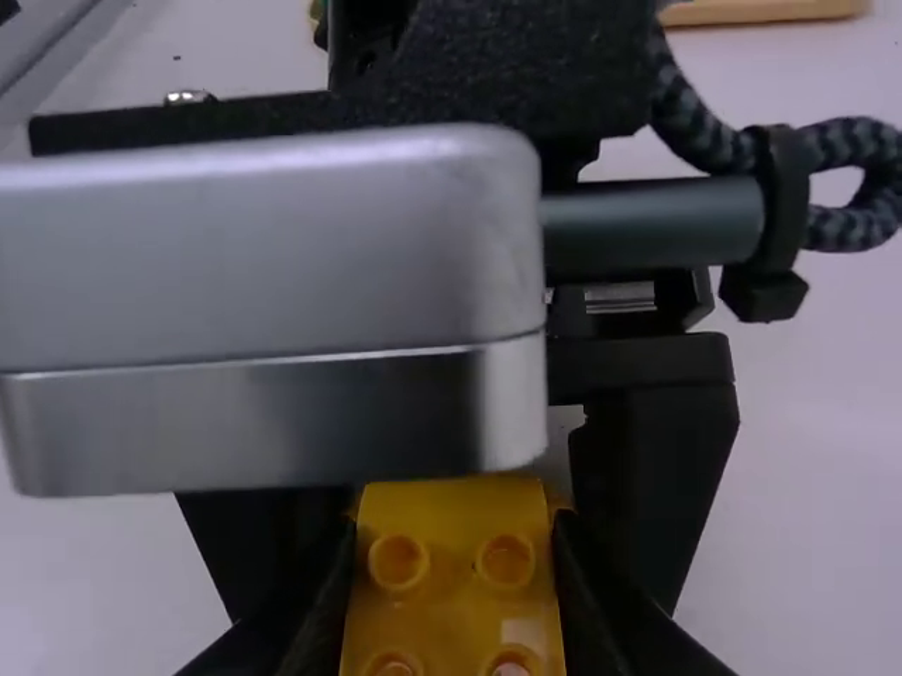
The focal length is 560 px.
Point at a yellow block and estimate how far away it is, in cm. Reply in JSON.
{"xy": [453, 595], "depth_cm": 8.4}
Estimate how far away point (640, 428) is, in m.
0.091
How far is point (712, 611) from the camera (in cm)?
13.1
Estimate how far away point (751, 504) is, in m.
0.146
